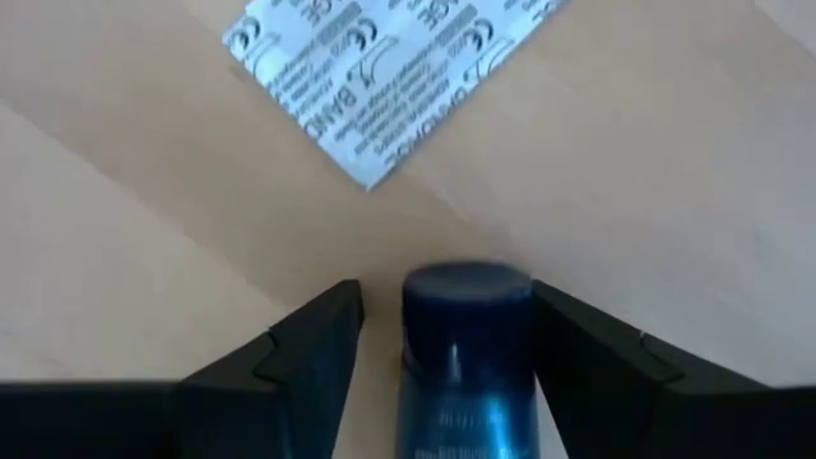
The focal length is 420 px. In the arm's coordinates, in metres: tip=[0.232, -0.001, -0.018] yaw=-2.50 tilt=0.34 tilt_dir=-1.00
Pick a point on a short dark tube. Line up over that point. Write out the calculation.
Short dark tube: at (466, 351)
Going straight down, the gripper lands at: (445, 298)
Gap right in the picture: about 0.002 m
Gap up in the picture: about -0.007 m
Picture right, in the arm's axes = (cos(yaw), sin(yaw)) = (cos(-2.50), sin(-2.50)) = (-0.801, -0.598)
Picture up, in the arm's axes = (-sin(yaw), cos(yaw)) = (0.598, -0.801)
Move = gap right * picture right + gap up * picture up = 0.002 * (-0.801, -0.598) + (-0.007) * (0.598, -0.801) = (-0.006, 0.004) m
Goal = tip + move = (0.232, -0.001) + (-0.006, 0.004) = (0.226, 0.003) m
Length of the move = sqrt((-0.006)^2 + 0.004^2) = 0.007 m
Already lined up (within 0.02 m)? 0.007 < 0.02, so yes
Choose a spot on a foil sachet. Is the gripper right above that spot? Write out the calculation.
Foil sachet: at (376, 83)
Going straight down, the gripper lands at: (445, 298)
Gap right in the picture: about -0.017 m
Gap up in the picture: about 0.055 m
Picture right, in the arm's axes = (cos(yaw), sin(yaw)) = (cos(-2.50), sin(-2.50)) = (-0.801, -0.598)
Picture up, in the arm's axes = (-sin(yaw), cos(yaw)) = (0.598, -0.801)
Move = gap right * picture right + gap up * picture up = -0.017 * (-0.801, -0.598) + 0.055 * (0.598, -0.801) = (0.047, -0.034) m
Goal = tip + move = (0.232, -0.001) + (0.047, -0.034) = (0.279, -0.035) m
Length of the move = sqrt(0.047^2 + (-0.034)^2) = 0.058 m
Lined up (within 0.02 m)? 0.058 >= 0.02, so no
